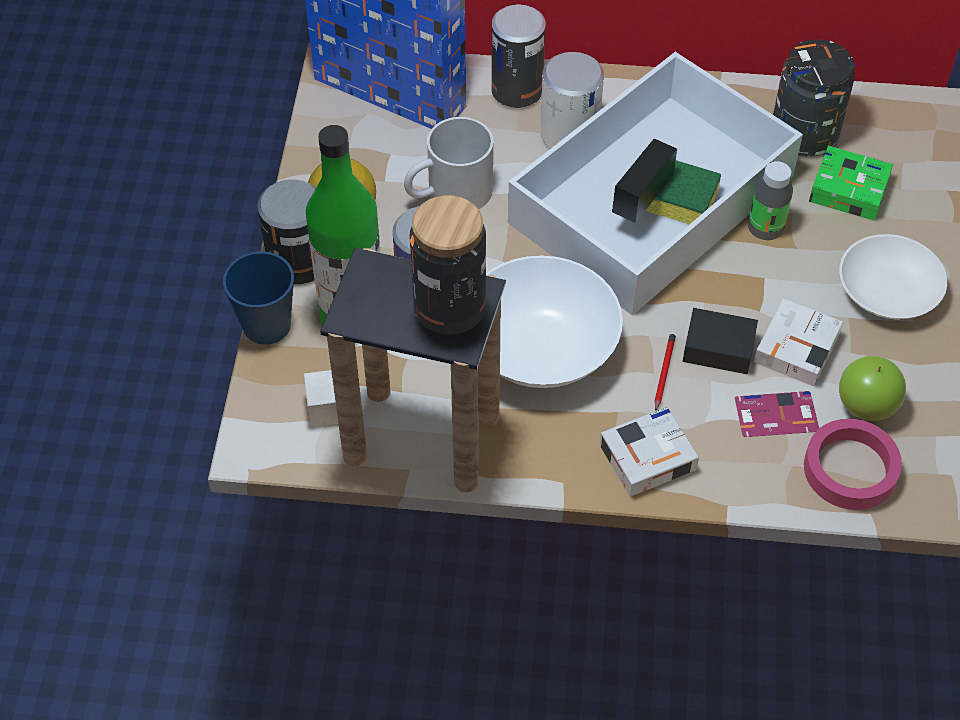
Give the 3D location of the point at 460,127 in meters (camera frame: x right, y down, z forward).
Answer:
(-0.023, -0.280, 1.955)

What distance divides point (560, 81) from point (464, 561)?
825 millimetres

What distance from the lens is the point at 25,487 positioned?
2.53 m

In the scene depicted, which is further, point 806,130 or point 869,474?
point 806,130

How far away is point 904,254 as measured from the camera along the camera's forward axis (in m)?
1.91

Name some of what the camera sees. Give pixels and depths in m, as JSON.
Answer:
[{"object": "cube", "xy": [320, 398], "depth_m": 1.762}, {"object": "card", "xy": [776, 414], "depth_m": 1.800}]

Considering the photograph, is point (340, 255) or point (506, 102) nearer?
point (340, 255)

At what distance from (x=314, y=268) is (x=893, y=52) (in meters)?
0.95

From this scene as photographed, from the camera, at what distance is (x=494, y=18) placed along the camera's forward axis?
78.43 inches

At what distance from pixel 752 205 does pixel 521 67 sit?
335 millimetres

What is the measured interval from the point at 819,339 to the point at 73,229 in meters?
1.50

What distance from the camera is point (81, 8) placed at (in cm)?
315.1

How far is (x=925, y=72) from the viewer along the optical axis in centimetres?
227.9

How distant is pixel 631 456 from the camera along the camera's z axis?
68.41 inches

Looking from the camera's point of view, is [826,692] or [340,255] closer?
[340,255]

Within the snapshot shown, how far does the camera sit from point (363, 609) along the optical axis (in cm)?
240.7

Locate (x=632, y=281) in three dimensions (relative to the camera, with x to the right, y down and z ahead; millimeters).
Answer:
(172, -89, 1834)

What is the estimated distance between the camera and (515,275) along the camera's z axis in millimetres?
1866
